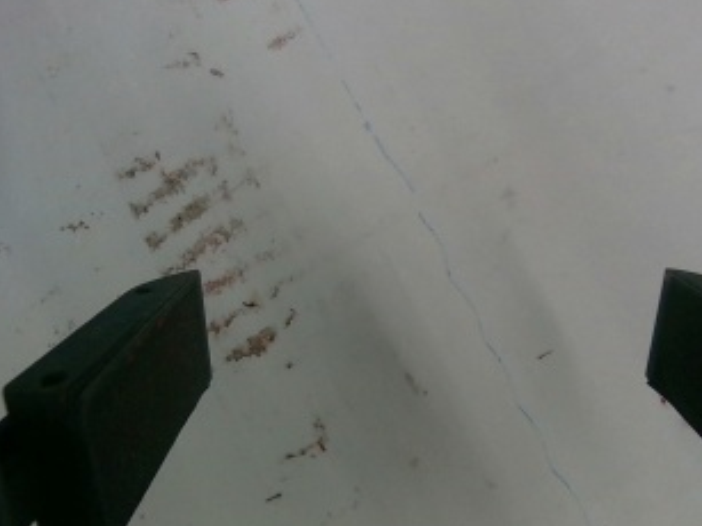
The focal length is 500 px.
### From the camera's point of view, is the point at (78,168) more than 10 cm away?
yes

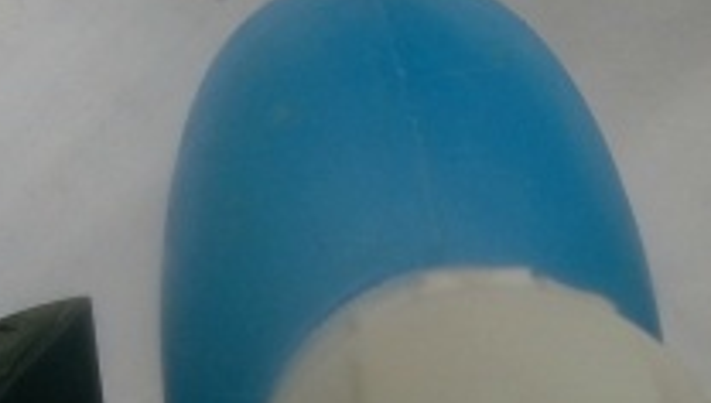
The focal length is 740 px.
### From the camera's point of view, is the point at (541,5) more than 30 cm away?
no

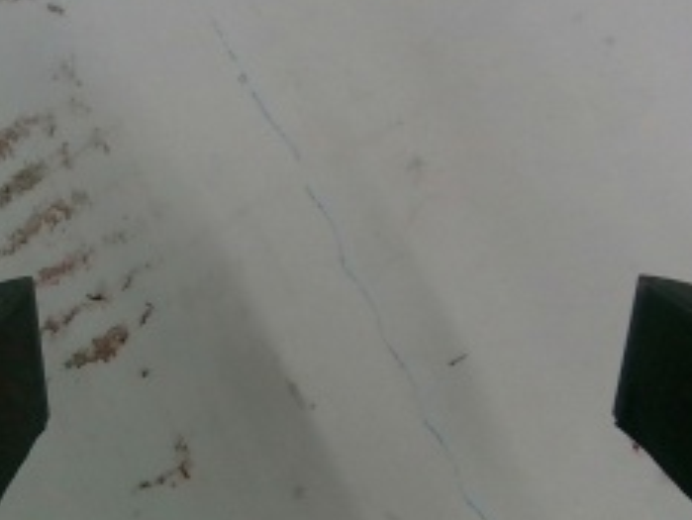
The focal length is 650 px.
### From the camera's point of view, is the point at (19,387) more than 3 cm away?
yes

